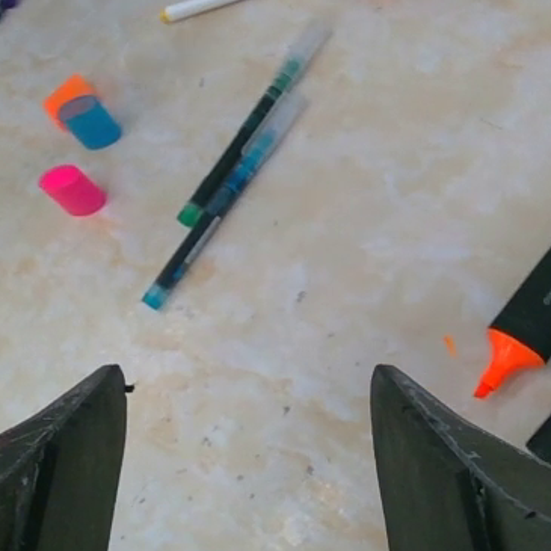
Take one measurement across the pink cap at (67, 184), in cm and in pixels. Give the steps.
Physical size ~ 3.4 cm
Opposite edges: (50, 169), (96, 211)
Size in the image = sqrt((96 - 50)**2 + (211 - 169)**2) = 62 px
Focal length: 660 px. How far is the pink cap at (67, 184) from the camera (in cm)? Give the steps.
Distance from the camera = focal length * physical size / size in the image = 660 * 3.4 / 62 = 36.2 cm
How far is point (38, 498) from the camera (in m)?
0.088
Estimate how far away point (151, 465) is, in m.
0.313
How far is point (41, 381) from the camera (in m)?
0.349
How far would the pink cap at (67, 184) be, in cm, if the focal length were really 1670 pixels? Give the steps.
Distance from the camera = focal length * physical size / size in the image = 1670 * 3.4 / 62 = 91.6 cm
